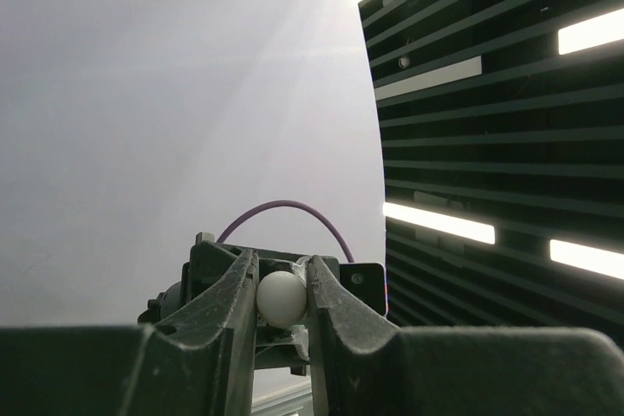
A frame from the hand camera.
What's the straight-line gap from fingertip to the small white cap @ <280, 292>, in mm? Approximately 18 mm.
